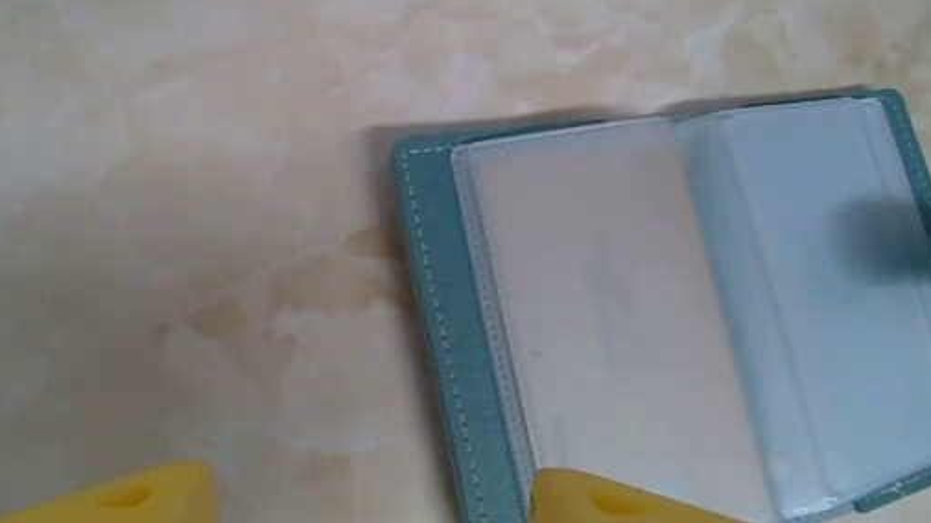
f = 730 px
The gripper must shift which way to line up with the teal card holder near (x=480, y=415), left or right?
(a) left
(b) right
b
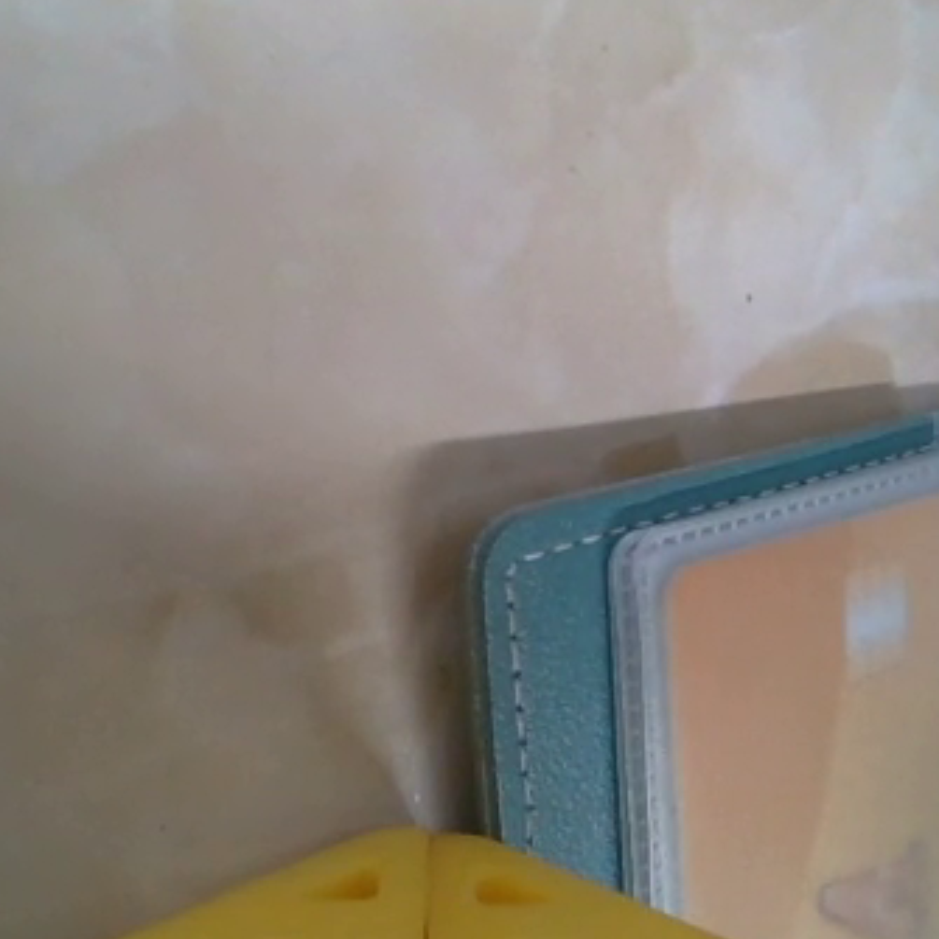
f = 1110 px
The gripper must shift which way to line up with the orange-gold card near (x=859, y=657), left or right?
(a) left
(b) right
b
